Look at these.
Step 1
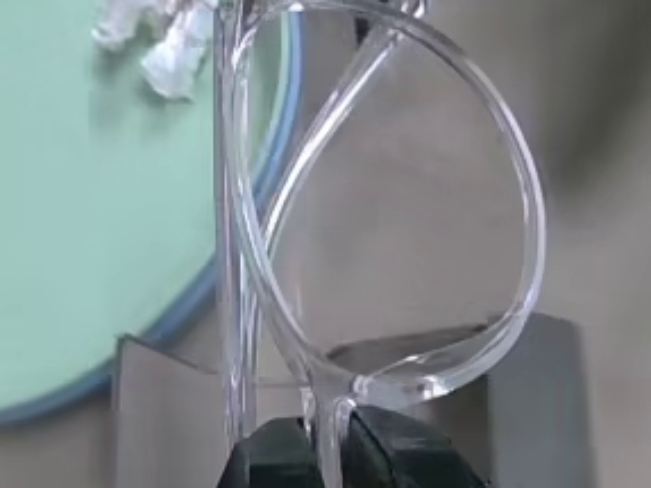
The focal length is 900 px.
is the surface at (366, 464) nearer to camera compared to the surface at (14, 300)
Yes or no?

yes

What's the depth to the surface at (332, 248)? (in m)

0.254

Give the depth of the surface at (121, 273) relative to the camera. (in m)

0.266

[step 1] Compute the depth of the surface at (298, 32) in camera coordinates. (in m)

0.263

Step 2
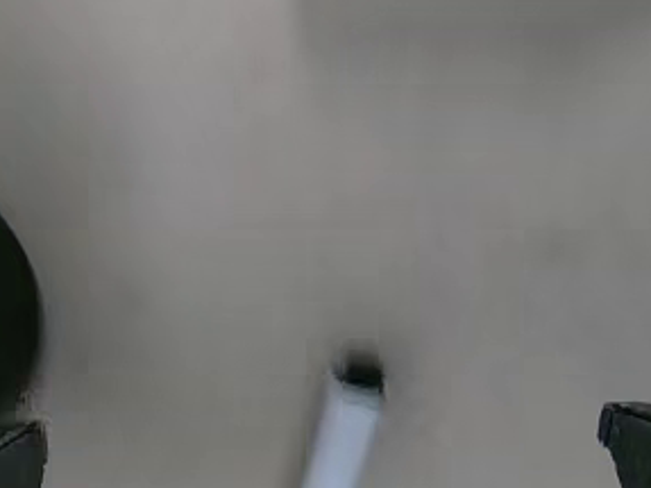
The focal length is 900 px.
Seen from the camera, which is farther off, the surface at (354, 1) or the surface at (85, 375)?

surface at (85, 375)

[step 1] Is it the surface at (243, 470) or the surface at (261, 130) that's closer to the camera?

surface at (243, 470)

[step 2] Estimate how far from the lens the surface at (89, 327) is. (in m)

0.173

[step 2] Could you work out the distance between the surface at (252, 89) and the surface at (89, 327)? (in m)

0.056

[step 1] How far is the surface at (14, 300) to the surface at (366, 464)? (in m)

0.216

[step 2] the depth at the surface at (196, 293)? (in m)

0.169

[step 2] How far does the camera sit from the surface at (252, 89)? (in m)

0.159

